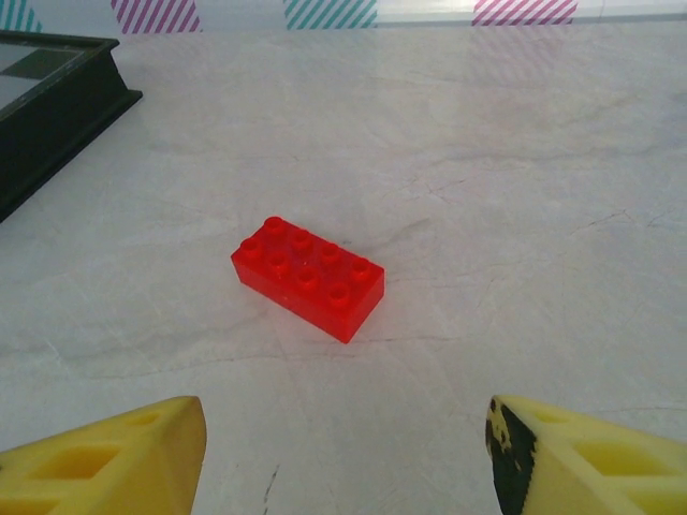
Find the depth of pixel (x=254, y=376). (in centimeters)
17.4
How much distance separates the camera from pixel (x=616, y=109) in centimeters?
27.6
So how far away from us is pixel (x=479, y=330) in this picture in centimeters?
18.0
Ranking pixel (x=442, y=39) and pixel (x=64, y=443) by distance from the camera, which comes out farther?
pixel (x=442, y=39)
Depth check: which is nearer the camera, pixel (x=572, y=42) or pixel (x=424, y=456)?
pixel (x=424, y=456)
